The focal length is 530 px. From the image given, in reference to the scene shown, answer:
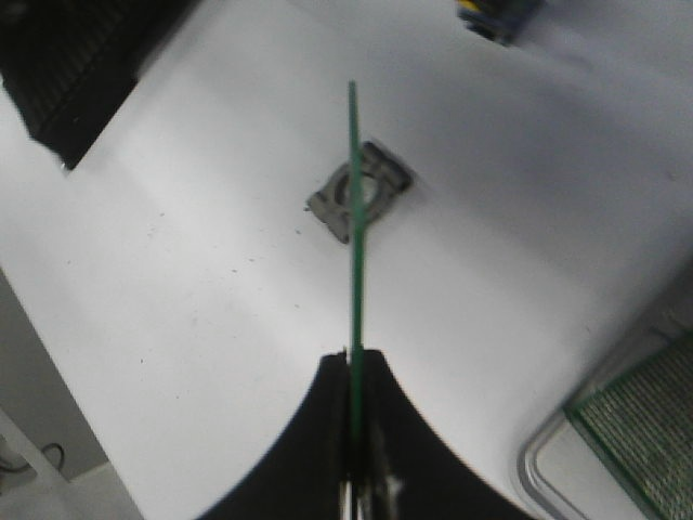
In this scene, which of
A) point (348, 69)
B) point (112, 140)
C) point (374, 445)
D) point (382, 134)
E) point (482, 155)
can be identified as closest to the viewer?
point (374, 445)

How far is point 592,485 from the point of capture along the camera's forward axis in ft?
0.736

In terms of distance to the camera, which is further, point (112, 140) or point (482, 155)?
point (112, 140)

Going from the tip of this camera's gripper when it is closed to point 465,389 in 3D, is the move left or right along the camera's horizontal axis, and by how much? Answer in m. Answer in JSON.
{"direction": "right", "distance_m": 0.056}

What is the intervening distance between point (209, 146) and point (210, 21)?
10.8cm

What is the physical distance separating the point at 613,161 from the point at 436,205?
8.6 cm

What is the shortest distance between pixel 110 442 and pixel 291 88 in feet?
0.863

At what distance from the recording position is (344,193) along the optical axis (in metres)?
0.312

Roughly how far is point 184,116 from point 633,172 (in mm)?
301

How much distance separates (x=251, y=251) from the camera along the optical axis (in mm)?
340

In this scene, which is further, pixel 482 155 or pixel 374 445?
pixel 482 155

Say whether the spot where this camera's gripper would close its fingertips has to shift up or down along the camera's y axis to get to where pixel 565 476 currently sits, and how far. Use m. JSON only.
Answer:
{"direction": "down", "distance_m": 0.066}

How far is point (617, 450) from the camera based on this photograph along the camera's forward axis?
22.2 centimetres

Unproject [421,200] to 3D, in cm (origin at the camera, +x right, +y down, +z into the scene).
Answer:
(4.3, -2.6, 29.4)

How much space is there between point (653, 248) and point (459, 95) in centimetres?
12.8

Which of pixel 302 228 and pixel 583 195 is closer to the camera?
pixel 583 195

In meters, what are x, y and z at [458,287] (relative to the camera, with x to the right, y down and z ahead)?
(0.059, 0.020, 0.273)

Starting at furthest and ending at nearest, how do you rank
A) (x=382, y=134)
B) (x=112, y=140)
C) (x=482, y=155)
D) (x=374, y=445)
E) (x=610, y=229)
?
(x=112, y=140) → (x=382, y=134) → (x=482, y=155) → (x=610, y=229) → (x=374, y=445)

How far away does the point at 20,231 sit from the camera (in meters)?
0.458

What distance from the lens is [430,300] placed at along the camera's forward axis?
0.914ft

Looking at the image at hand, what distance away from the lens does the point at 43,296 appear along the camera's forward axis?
422mm

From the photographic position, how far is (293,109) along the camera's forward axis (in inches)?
13.90

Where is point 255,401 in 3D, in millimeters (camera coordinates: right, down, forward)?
(-51, 89, 311)

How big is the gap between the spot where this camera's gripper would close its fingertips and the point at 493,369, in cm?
15.8

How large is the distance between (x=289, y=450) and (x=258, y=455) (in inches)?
9.64

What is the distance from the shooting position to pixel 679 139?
0.244 meters

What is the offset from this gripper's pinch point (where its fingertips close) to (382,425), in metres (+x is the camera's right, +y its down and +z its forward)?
(0.003, -0.004, -0.033)
